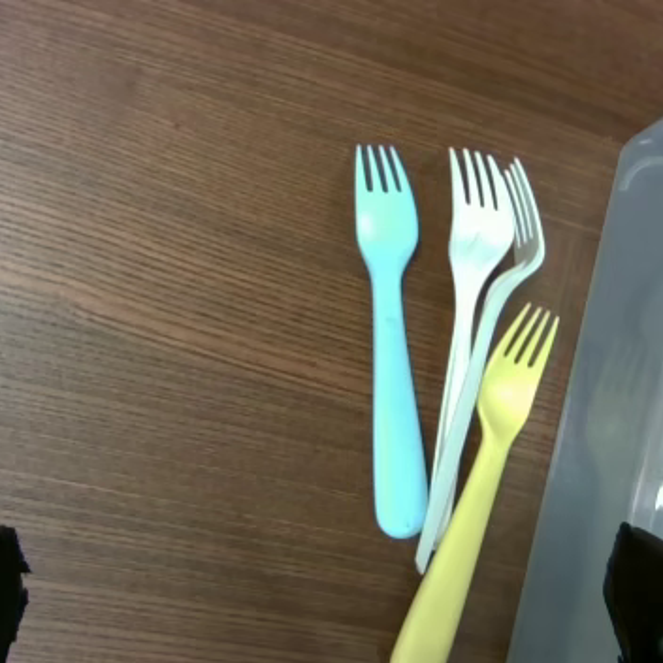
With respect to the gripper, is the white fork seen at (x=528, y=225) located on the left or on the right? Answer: right
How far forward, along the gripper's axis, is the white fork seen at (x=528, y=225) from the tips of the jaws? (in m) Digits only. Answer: 0.176
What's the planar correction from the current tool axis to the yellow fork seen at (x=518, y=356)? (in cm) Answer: 8.5 right and 4.7 down
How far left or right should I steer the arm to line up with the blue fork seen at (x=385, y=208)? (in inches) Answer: 1.1 right
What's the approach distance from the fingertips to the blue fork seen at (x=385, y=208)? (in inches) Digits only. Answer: 6.7
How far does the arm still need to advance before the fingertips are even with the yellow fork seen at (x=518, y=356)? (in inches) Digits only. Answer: 6.2
